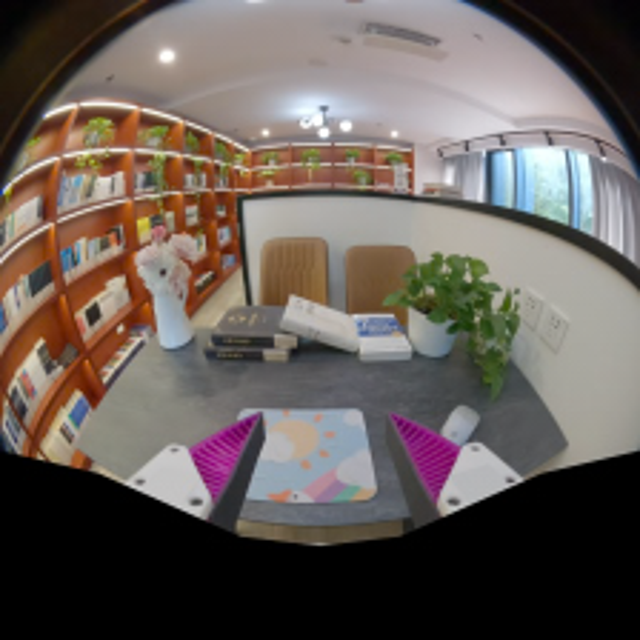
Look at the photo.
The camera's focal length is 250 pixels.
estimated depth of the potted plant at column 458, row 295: 18.9 inches
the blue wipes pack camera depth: Blue wipes pack not visible
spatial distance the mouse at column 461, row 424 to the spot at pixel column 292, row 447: 12.4 inches
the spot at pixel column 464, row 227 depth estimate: 34.0 inches
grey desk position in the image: column 172, row 387
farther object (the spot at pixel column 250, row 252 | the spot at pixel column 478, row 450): The spot at pixel column 250, row 252
